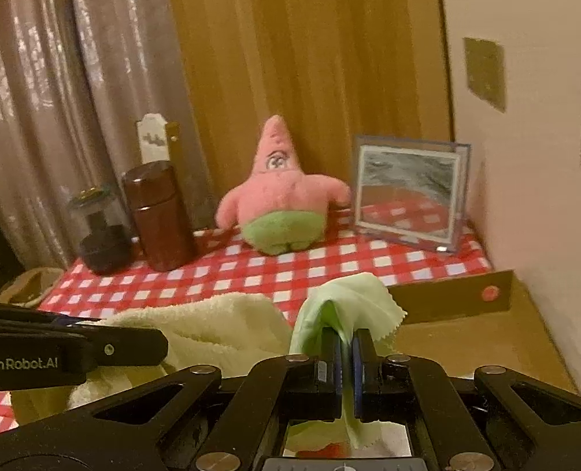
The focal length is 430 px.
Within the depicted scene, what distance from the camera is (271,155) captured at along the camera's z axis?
0.789 m

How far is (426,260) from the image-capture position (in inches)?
26.02

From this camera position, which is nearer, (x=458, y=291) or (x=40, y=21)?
(x=458, y=291)

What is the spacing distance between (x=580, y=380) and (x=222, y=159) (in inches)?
29.25

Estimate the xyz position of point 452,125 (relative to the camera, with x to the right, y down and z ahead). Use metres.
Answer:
(0.314, -0.218, 0.783)

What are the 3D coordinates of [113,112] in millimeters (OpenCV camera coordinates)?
(-781, -529, 1717)

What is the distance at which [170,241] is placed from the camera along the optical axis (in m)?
0.802

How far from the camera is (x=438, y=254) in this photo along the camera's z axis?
667mm

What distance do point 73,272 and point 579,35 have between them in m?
0.979

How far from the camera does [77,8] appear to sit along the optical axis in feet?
4.947

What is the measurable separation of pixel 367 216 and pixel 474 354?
13.82 inches

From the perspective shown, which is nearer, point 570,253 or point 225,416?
point 225,416

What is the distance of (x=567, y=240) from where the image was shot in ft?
1.122

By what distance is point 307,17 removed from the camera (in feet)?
2.361

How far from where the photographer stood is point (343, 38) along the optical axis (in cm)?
73.2

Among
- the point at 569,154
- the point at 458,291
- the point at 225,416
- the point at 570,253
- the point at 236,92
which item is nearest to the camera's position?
the point at 225,416

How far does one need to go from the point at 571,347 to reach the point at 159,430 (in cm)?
40.6
